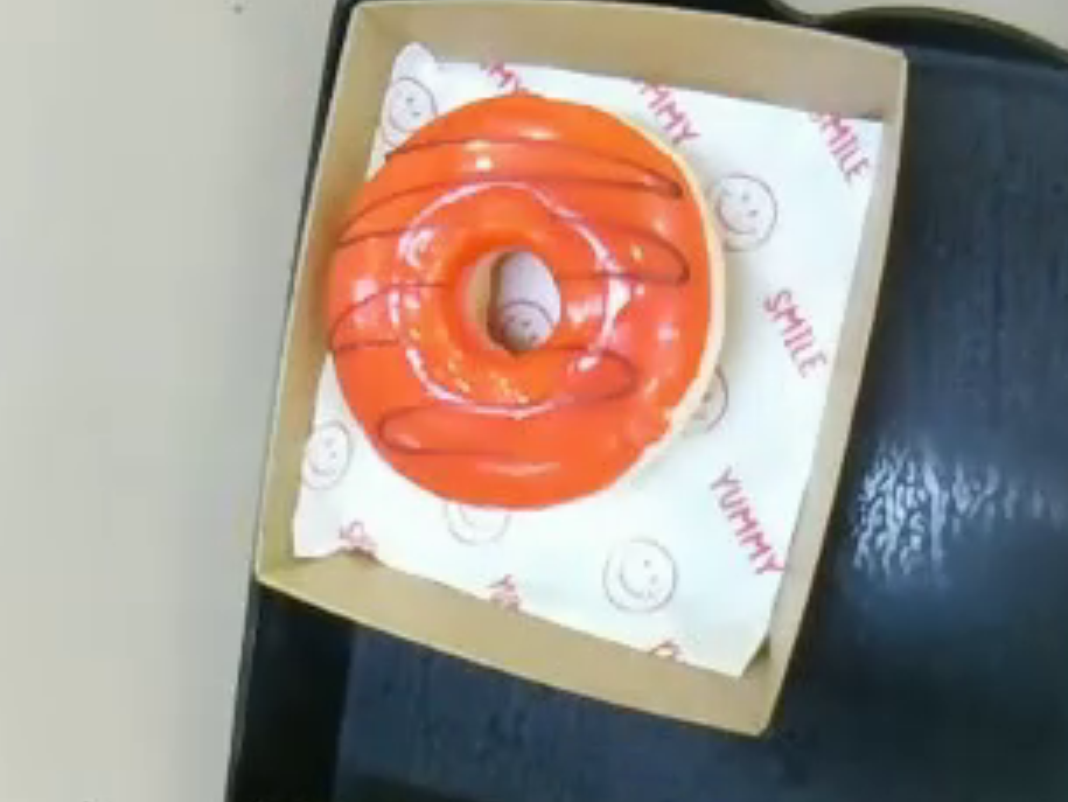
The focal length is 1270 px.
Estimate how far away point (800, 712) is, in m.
0.263
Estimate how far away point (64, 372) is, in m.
0.304
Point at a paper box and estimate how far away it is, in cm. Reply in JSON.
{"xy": [653, 43], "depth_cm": 22.7}
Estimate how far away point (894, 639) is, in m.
0.254
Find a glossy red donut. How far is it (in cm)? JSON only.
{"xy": [484, 422], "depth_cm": 23.8}
